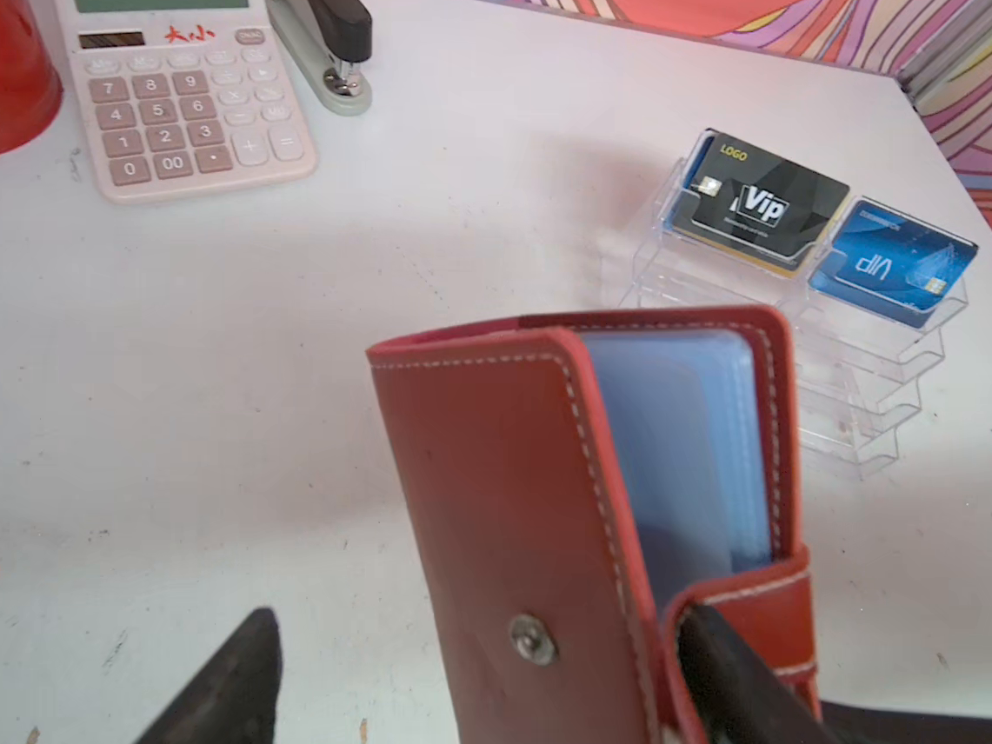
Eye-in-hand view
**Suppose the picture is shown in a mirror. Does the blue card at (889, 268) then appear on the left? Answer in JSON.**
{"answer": "yes"}

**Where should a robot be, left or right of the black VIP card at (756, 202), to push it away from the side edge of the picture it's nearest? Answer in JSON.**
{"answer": "right"}

